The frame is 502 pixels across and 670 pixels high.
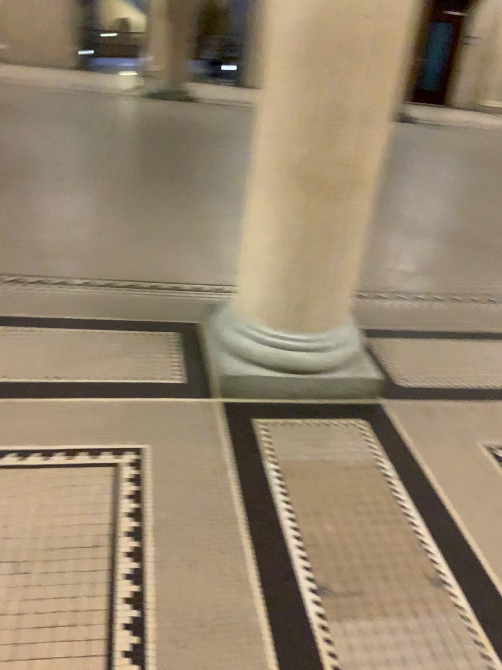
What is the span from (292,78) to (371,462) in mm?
1436

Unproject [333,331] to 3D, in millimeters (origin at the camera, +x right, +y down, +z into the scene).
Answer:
(351, -15, 2642)

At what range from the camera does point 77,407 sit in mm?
2403

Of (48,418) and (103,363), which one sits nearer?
(48,418)

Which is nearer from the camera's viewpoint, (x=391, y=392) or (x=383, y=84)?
(x=383, y=84)

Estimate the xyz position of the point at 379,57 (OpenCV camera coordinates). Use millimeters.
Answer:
(446, -957, 2143)

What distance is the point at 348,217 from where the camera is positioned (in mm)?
2411

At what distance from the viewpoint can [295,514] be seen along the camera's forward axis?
2029mm

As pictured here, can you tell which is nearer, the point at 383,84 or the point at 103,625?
the point at 103,625

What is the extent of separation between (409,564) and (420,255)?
3129 millimetres

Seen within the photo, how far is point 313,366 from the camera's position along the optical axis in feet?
8.61

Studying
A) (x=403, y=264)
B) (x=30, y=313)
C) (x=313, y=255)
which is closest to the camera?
(x=313, y=255)

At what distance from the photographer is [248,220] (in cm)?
253

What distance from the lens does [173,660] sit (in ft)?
4.98

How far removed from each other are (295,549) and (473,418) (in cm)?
118

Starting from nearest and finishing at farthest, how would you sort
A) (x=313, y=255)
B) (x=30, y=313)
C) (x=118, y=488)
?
(x=118, y=488)
(x=313, y=255)
(x=30, y=313)

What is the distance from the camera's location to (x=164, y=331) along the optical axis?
3074mm

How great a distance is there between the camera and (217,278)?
145 inches

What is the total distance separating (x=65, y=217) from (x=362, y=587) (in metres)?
3.57

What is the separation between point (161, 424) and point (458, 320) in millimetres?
2077

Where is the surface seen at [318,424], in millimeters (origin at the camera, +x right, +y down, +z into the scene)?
(275, 363, 2511)

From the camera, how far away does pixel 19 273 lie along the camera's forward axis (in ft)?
11.5

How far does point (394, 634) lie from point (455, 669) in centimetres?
16
